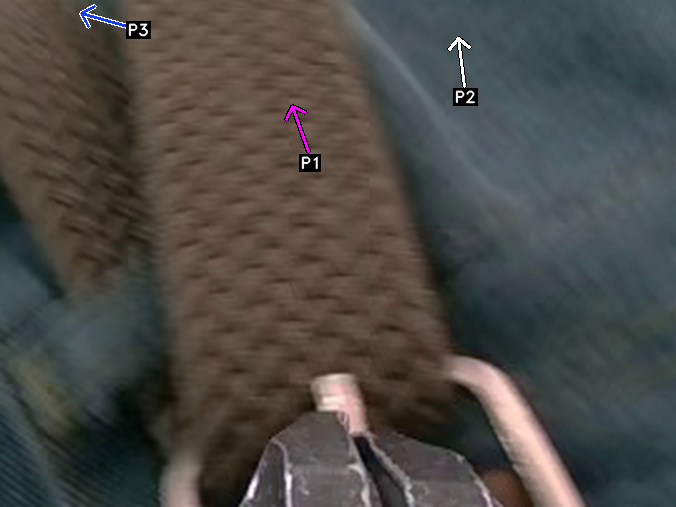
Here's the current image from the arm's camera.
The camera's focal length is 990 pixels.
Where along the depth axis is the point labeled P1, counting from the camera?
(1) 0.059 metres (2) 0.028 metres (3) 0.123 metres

3

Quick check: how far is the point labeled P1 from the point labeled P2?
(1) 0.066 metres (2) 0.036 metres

1

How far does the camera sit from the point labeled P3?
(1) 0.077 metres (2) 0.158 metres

2

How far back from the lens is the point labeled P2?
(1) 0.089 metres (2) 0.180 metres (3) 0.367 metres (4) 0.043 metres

2

